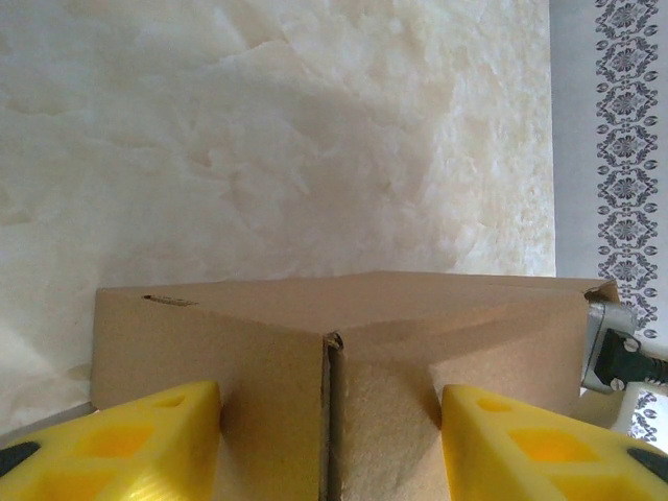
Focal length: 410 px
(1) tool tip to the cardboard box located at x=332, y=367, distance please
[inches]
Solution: 0.9 inches.
